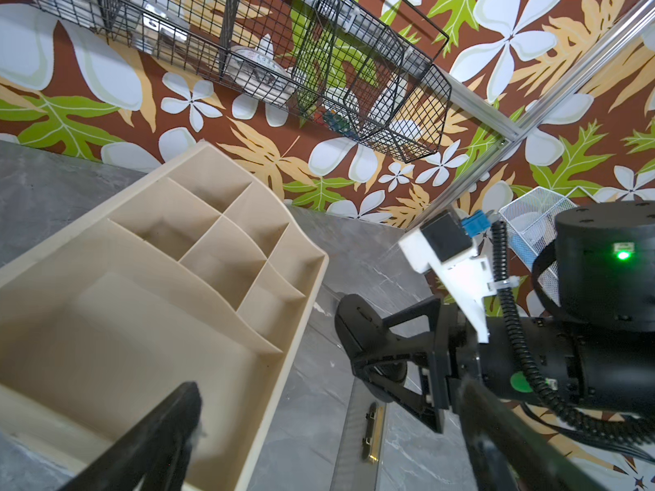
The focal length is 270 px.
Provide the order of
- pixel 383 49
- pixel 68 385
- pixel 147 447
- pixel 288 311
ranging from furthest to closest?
pixel 383 49 > pixel 288 311 > pixel 68 385 > pixel 147 447

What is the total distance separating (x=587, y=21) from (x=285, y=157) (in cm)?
64.0

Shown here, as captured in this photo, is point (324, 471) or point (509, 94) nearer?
point (324, 471)

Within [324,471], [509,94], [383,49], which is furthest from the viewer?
[509,94]

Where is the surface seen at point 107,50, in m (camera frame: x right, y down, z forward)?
(-0.318, -0.266, 0.397)

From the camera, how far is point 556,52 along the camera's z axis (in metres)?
0.562

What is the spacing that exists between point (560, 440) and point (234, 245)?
2.486ft

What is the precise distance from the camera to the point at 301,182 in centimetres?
68.3

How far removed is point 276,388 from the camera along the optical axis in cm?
19.1

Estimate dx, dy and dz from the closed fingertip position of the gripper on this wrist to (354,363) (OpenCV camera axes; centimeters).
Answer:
(2.3, 4.7, 14.5)

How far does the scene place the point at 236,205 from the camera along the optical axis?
0.236 metres

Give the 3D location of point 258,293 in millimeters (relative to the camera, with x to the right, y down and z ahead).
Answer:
(-61, 40, 245)

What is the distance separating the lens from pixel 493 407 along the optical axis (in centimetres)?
7.9

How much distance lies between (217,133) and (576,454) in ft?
3.035

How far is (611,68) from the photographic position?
1.867 feet

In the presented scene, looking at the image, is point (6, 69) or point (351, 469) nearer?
point (351, 469)

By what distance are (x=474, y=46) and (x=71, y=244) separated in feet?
2.138

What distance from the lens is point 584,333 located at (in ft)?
0.583

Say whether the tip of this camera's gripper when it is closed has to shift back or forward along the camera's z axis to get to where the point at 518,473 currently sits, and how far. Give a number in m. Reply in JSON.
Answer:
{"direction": "back", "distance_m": 0.028}

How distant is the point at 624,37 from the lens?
1.791ft

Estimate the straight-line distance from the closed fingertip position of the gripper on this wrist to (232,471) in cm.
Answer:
11.7

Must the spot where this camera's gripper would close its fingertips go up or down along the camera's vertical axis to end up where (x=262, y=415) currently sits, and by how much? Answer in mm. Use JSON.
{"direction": "down", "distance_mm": 53}

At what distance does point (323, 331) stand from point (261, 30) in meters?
0.490

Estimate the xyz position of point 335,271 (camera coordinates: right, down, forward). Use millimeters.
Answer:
(18, 56, 652)

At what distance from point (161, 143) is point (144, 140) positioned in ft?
0.088

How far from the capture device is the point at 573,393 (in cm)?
17.5

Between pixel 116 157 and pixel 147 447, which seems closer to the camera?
pixel 147 447
